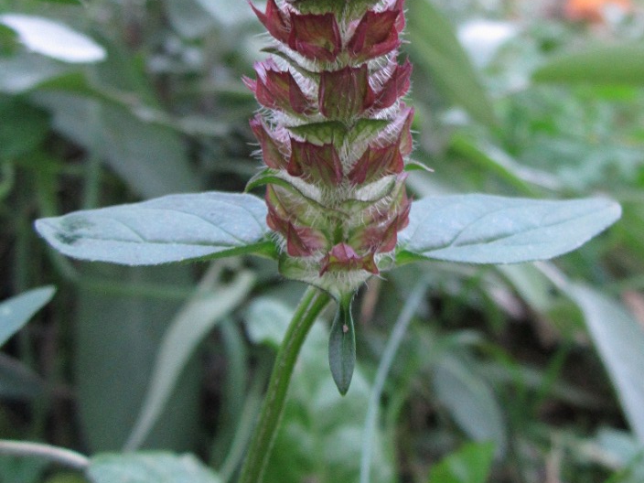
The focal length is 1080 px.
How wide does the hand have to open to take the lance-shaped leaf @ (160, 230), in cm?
0.6 centimeters

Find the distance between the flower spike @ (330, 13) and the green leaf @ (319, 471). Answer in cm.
7.8 centimeters

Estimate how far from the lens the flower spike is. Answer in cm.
9.4 centimeters

